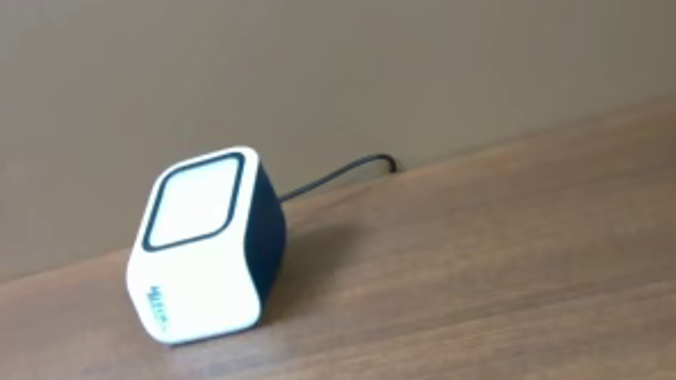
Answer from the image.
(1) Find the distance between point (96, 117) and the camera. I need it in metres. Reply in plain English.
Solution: Somewhere near 0.678 metres.
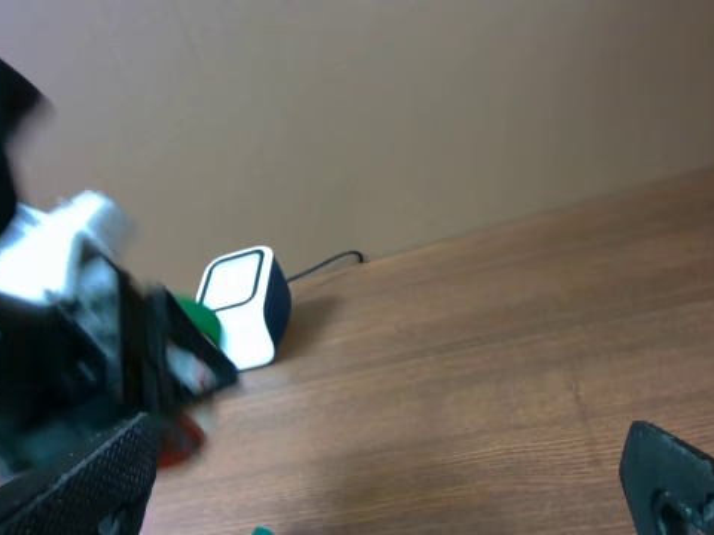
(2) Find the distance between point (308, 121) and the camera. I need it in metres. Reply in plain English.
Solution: Somewhere near 0.577 metres.
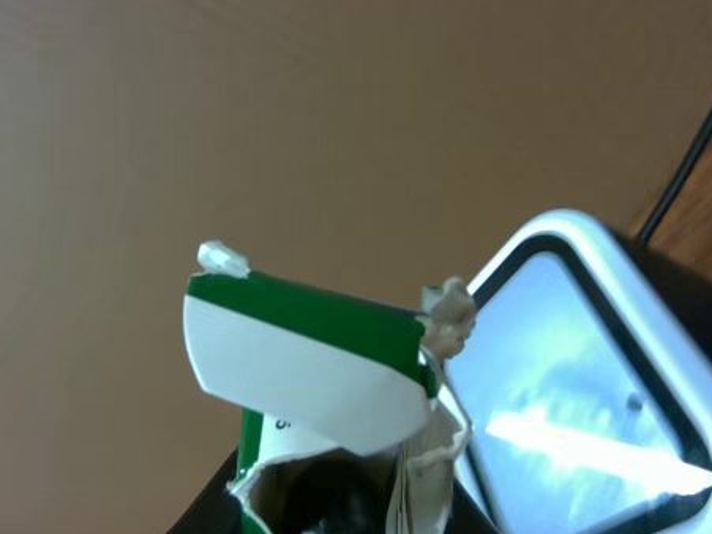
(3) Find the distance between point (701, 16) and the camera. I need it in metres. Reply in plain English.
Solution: Somewhere near 0.204 metres.
